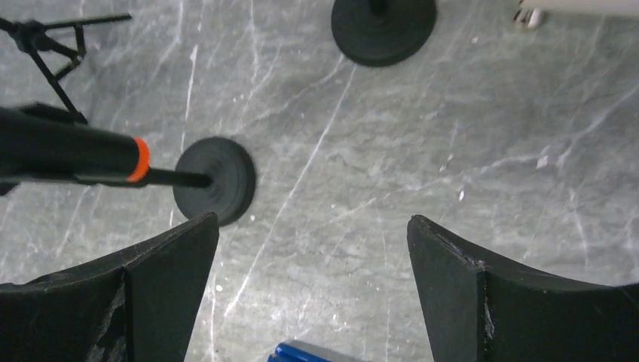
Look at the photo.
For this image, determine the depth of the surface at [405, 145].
33.4 cm

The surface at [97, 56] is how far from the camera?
47.8 cm

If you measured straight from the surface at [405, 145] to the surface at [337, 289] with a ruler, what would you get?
16.5 cm

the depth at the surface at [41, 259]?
48.5 cm

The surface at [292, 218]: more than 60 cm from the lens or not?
No

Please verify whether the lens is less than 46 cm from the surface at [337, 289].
Yes

